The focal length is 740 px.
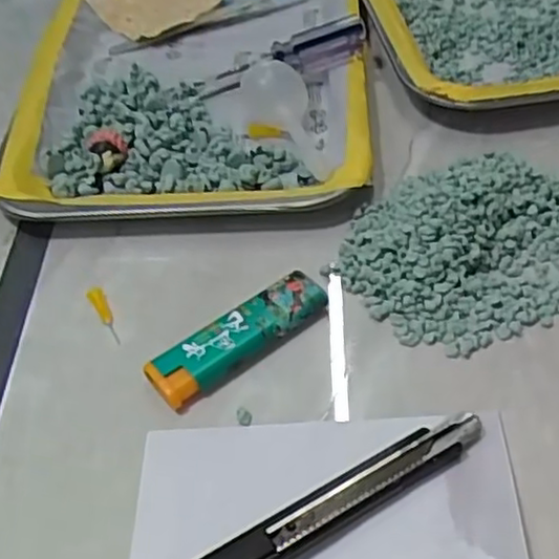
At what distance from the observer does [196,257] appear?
0.353 meters

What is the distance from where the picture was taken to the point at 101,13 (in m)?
0.514

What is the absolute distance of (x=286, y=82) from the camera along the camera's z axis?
0.399 m

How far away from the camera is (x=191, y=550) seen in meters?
0.246

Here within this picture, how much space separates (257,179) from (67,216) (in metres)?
0.093

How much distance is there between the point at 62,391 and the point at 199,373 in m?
0.060

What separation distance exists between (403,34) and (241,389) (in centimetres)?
24.3

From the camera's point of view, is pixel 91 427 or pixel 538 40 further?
pixel 538 40

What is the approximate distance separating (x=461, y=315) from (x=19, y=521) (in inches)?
7.44

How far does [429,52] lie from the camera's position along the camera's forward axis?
44.4cm

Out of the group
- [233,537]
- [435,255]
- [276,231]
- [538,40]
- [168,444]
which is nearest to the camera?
[233,537]

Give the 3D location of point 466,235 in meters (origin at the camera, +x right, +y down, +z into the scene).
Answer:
(0.081, -0.019, 0.319)

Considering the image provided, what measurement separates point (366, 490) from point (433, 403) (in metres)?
0.049

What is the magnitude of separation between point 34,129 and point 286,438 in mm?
238

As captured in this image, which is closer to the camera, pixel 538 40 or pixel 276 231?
pixel 276 231

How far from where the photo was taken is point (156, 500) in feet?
0.867

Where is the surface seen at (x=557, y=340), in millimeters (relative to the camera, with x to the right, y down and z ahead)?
(114, 25, 299)

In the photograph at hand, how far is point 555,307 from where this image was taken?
1.008 feet

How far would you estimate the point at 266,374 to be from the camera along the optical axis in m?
0.297

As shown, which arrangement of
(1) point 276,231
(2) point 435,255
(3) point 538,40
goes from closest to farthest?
(2) point 435,255, (1) point 276,231, (3) point 538,40

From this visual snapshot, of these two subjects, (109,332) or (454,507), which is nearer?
(454,507)

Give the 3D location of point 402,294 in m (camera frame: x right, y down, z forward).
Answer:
(0.052, 0.006, 0.313)

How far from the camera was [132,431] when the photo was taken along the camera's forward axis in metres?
0.289
